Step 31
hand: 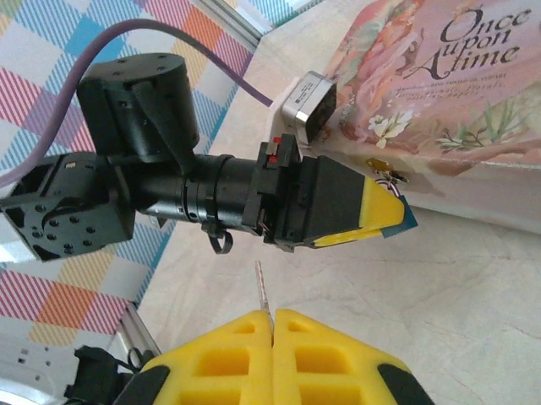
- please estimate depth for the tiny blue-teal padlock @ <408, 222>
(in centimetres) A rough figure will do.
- The depth is 23 centimetres.
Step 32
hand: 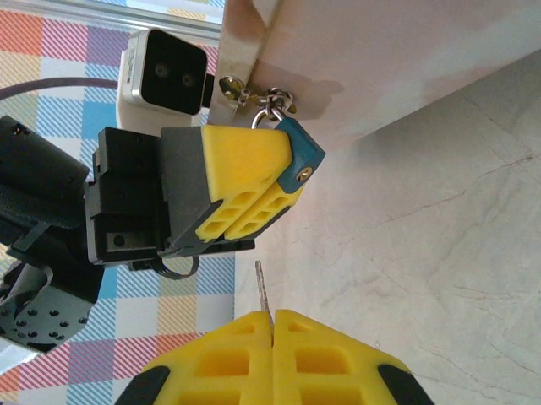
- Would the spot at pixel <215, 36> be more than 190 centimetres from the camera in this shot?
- no
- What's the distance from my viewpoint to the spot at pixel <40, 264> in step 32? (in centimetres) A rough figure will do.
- I'd say 23 centimetres.
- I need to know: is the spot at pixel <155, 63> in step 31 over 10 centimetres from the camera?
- yes
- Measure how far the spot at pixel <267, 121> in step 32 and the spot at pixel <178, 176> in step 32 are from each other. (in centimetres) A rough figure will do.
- 5 centimetres
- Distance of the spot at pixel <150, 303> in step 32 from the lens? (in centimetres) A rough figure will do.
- Approximately 74 centimetres.
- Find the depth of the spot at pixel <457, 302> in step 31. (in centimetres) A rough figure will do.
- That's 24 centimetres.
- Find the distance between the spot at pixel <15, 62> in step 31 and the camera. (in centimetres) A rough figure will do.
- The depth is 62 centimetres.
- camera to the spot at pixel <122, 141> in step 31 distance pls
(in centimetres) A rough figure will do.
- It's roughly 22 centimetres from the lens.
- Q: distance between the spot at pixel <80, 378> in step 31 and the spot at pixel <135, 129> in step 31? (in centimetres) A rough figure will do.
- Best guess: 36 centimetres.
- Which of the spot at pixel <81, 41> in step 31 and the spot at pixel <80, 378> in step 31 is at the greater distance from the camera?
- The more distant is the spot at pixel <81, 41> in step 31.
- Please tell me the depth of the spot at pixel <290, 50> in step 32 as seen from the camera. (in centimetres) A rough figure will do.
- Somewhere near 12 centimetres.
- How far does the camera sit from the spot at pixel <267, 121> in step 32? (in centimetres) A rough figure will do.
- 16 centimetres.
